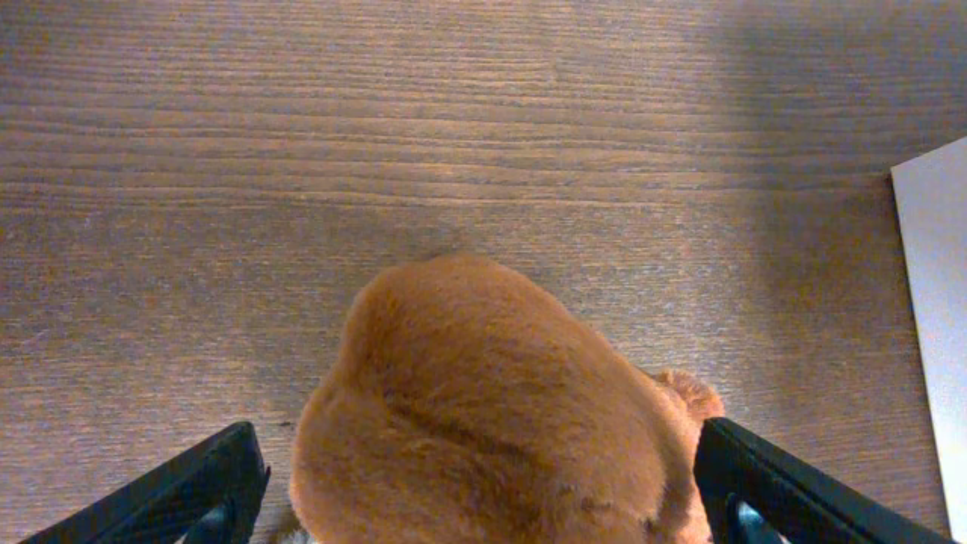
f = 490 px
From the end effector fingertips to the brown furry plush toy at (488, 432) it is 10 millimetres.
